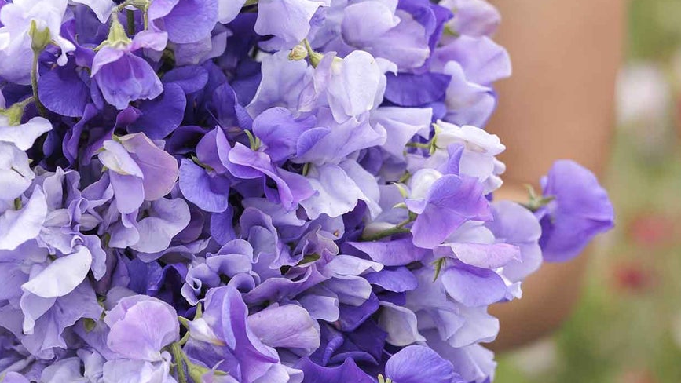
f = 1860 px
**Camera distance of the bouquet of sweet peas at (x=148, y=204)? In centimeters, please. Digits only.**
67.2

**How wide does the hand have to open to take the purple sweet pea flower at (x=572, y=211)? In centimeters, please. Digits only.**
3.8

**Not the pixel distance, the real one: how far is the purple sweet pea flower at (x=572, y=211) from the bouquet of sweet peas at (x=148, y=204)? In centimeters, please. Digits only.**
18.1

